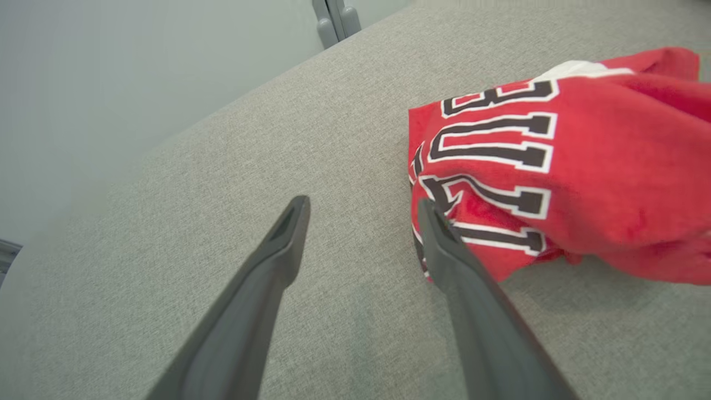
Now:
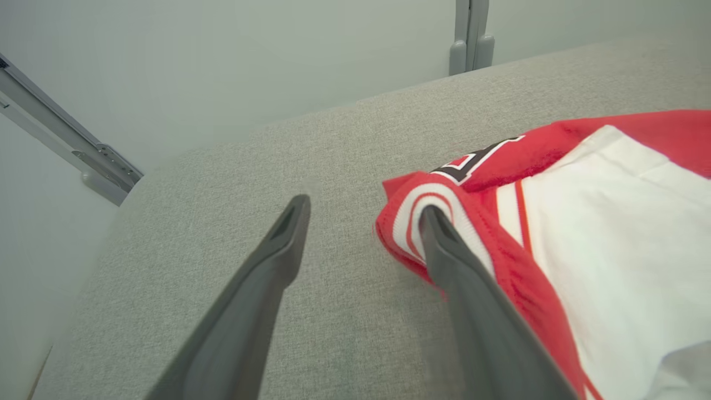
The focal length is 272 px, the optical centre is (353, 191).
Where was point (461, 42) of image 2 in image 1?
[325, 20]
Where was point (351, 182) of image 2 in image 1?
[208, 201]
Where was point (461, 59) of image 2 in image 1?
[331, 34]
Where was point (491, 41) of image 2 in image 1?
[353, 12]
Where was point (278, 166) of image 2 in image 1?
[139, 206]
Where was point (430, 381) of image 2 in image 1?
[295, 367]
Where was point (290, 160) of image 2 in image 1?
[149, 196]
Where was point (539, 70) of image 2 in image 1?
[371, 38]
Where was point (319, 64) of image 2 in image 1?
[187, 77]
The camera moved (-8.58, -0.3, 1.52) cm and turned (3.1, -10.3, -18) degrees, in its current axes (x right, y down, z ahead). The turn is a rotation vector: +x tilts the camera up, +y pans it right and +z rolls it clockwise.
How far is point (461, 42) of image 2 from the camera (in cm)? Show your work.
In image 1: (325, 20)
Lens distortion: small
Corrected for the turn = (325, 20) rotated by (-3.1, 10.3, 18) degrees = (424, 45)
Shift in x = 424 − 461 = -37 px
Pixels from centre = 424 − 353 = 71 px
Depth = (focal length × move right − pixels from centre × move ahead) / shift = (272 × (-8.58) − 71 × 1.52) / (-37) = (-2333.76 − 107.92) / (-37) = -2441.68 / (-37) = 66.0 cm
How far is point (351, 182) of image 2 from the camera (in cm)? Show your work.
In image 1: (208, 201)
Lens distortion: small
Corrected for the turn = (208, 201) rotated by (-3.1, 10.3, 18) degrees = (267, 180)
Shift in x = 267 − 351 = -84 px
Pixels from centre = 267 − 353 = -86 px
Depth = (focal length × move right − pixels from centre × move ahead) / shift = (272 × (-8.58) − (-86) × 1.52) / (-84) = (-2333.76 − (-130.72)) / (-84) = -2203.04 / (-84) = 26.2 cm
